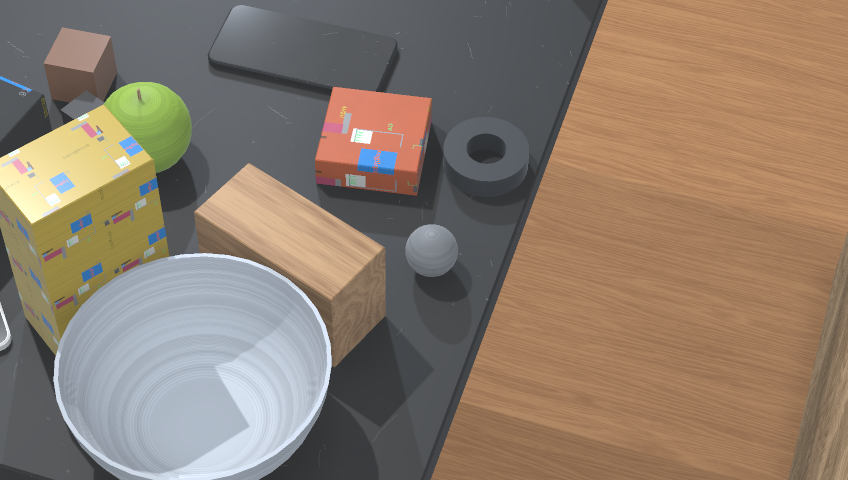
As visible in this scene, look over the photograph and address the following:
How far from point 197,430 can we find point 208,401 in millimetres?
25

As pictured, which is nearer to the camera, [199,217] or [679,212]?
[199,217]

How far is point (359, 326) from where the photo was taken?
1.302 metres

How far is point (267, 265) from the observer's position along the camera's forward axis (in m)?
1.266

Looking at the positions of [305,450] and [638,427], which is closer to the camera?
[305,450]

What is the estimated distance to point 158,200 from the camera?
123.1 centimetres

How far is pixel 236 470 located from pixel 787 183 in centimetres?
145.8

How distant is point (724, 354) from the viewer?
89.60 inches

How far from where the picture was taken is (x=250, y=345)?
4.239ft

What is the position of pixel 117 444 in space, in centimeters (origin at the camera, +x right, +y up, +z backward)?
(-21.4, -14.2, -124.1)

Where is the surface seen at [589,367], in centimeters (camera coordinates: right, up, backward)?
(21.0, -16.2, -226.1)

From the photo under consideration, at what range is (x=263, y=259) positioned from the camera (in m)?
1.264

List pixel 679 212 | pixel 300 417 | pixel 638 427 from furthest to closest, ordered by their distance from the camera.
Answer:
pixel 679 212 → pixel 638 427 → pixel 300 417

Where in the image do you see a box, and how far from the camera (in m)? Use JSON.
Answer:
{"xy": [77, 216], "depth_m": 1.186}

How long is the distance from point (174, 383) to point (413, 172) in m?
0.252

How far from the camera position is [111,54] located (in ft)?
4.800

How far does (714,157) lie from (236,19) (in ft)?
3.686

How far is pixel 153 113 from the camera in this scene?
1370 millimetres
